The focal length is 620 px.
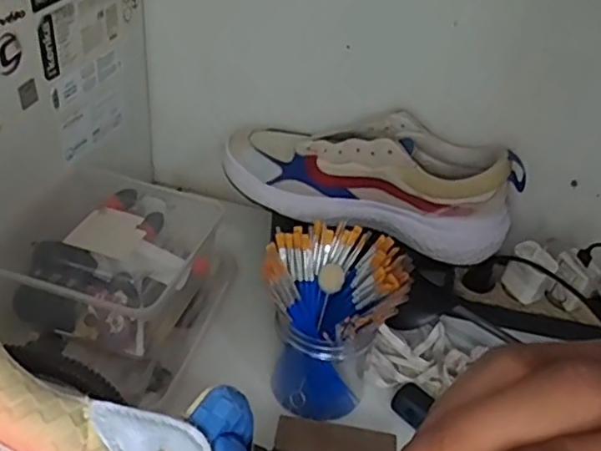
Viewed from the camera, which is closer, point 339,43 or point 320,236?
point 320,236

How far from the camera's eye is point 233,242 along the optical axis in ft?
2.366

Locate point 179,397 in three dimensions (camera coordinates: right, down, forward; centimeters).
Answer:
(-11.0, 15.7, 57.0)

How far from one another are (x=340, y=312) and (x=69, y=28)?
353mm

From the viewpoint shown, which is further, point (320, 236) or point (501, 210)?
point (501, 210)

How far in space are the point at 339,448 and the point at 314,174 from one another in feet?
0.853

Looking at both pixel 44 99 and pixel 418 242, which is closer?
pixel 44 99

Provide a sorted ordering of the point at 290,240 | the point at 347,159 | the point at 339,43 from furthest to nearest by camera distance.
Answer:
the point at 339,43
the point at 347,159
the point at 290,240

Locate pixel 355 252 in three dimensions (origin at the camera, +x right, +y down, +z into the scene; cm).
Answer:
(4.8, 2.4, 54.6)

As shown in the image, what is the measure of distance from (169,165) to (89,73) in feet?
0.674

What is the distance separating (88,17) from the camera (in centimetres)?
58.7

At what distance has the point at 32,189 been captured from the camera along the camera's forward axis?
0.564m

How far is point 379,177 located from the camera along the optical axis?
59.4cm

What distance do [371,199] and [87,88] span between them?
0.303 metres

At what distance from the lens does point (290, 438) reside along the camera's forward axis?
483 millimetres

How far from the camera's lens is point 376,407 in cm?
56.6

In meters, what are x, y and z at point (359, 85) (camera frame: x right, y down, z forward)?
(0.065, -0.155, 0.691)

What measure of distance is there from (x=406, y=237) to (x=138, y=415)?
18.29 inches

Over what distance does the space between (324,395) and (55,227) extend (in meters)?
0.298

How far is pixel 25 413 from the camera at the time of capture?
0.576 feet

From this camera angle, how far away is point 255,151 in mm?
635

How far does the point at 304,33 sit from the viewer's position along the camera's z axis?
67.6cm

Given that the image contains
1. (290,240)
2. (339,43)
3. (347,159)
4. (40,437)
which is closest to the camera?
(40,437)
